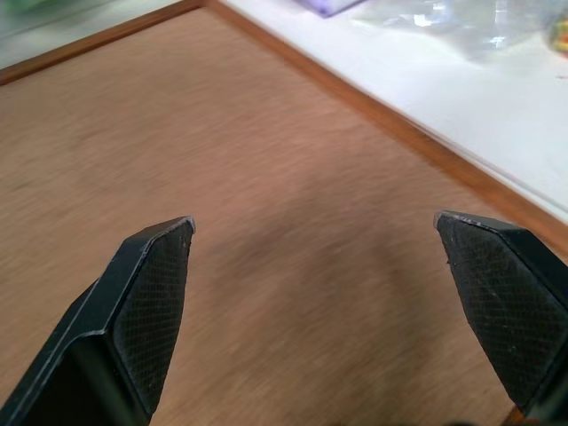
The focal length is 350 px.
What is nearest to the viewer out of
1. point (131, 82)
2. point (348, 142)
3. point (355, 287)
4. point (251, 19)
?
point (355, 287)

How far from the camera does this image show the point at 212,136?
230mm

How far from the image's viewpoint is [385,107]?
0.250 metres

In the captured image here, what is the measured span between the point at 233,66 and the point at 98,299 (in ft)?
0.840

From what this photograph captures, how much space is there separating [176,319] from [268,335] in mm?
76

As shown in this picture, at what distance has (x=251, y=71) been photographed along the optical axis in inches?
10.80

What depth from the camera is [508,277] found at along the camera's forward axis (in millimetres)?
71

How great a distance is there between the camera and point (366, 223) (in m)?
0.184

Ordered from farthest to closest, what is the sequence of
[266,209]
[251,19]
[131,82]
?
[251,19]
[131,82]
[266,209]

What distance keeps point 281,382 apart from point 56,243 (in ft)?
0.450

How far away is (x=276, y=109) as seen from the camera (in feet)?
0.804

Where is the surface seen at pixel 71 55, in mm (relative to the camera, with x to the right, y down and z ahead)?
(-175, -132, 292)

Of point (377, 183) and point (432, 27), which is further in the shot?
point (432, 27)

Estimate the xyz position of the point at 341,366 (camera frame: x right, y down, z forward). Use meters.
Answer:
(0.025, 0.063, 0.143)

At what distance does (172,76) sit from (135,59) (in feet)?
0.146

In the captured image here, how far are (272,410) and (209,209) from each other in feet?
0.341

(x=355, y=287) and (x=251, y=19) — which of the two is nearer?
(x=355, y=287)

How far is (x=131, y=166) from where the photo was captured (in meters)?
0.216

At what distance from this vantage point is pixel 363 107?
245 millimetres

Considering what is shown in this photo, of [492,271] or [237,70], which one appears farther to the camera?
[237,70]

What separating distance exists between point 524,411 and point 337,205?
133 mm

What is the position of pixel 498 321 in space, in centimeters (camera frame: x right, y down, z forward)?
(4.7, 2.3, 7.4)

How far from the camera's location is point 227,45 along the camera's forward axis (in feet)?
0.979
